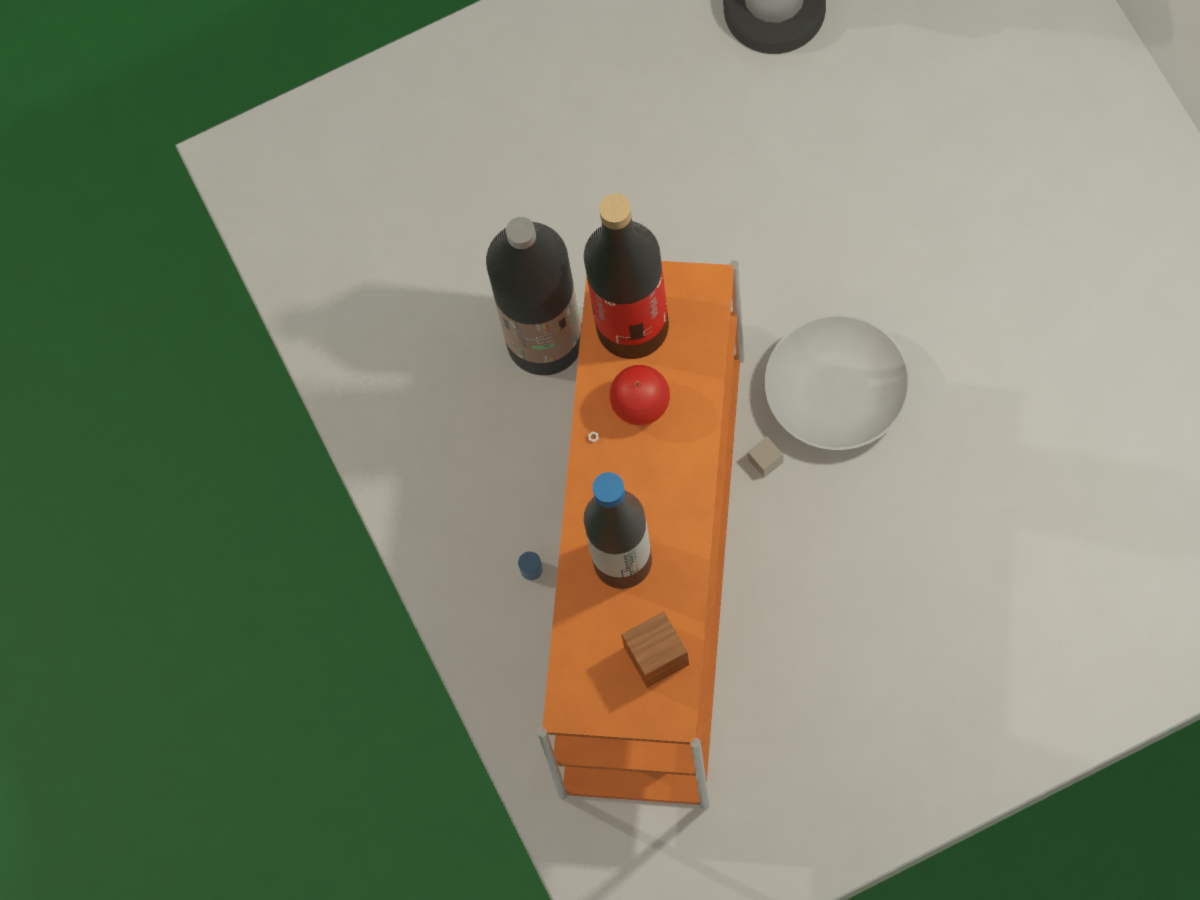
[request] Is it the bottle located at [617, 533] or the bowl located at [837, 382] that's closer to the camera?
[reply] The bottle.
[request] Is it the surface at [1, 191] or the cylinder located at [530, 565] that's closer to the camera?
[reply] The cylinder located at [530, 565].
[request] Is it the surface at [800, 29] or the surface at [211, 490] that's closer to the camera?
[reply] The surface at [800, 29].
